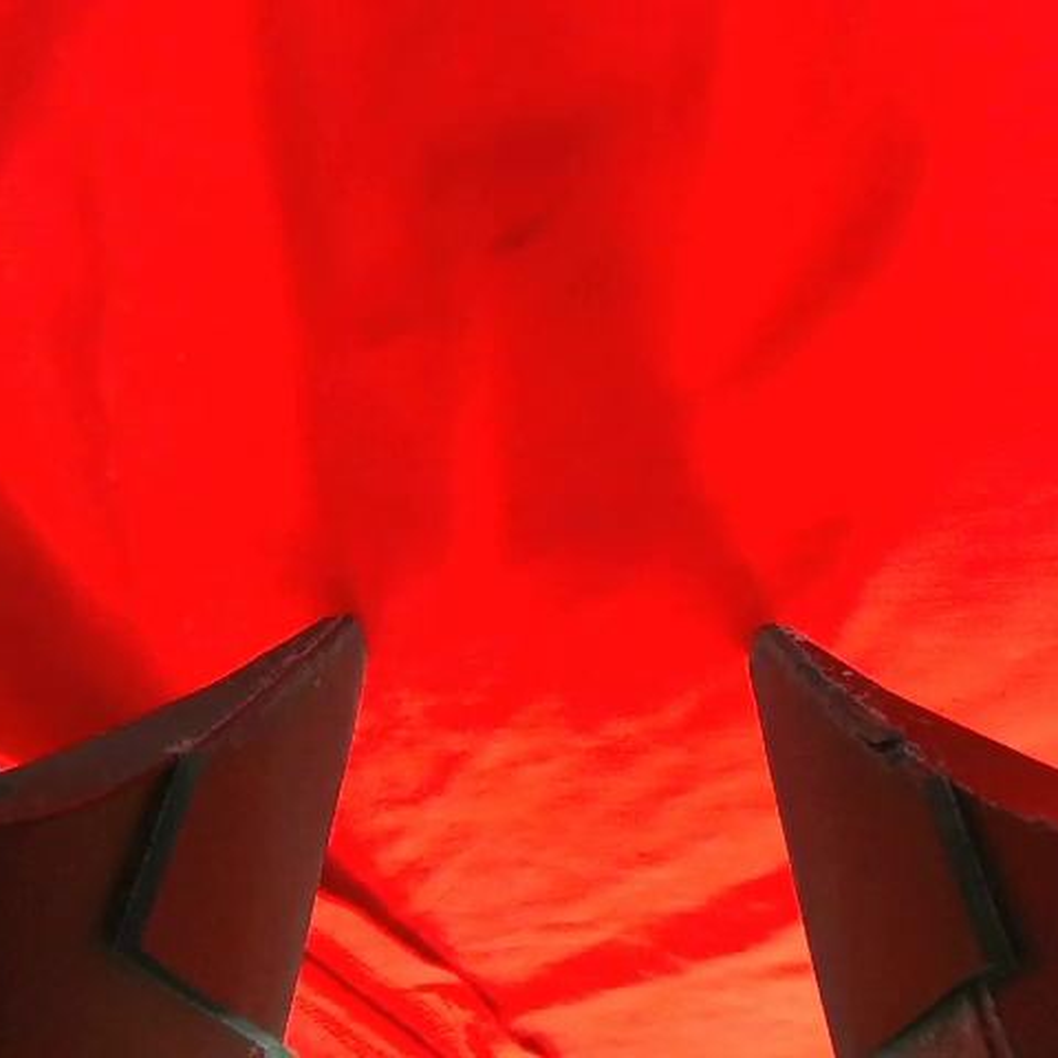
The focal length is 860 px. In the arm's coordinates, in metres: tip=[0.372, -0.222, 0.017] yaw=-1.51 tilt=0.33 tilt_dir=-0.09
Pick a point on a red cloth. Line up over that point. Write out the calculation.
Red cloth: pixel (571, 342)
Going straight down, the gripper lands at: (555, 637)
Offset right in the image ≈ 0.002 m
Offset up in the image ≈ 0.054 m
Image right, in the arm's axes = (cos(yaw), sin(yaw)) = (cos(-1.51), sin(-1.51)) = (0.061, -0.998)
Image up, in the arm's axes = (-sin(yaw), cos(yaw)) = (0.998, 0.061)
Move = offset right * image right + offset up * image up = 0.002 * (0.061, -0.998) + 0.054 * (0.998, 0.061) = (0.054, 0.001) m
Goal = tip + move = (0.372, -0.222) + (0.054, 0.001) = (0.426, -0.221) m
Distance to move = sqrt(0.054^2 + 0.001^2) = 0.054 m
Lined up before the move (within 0.02 m)? 0.054 >= 0.02, so no
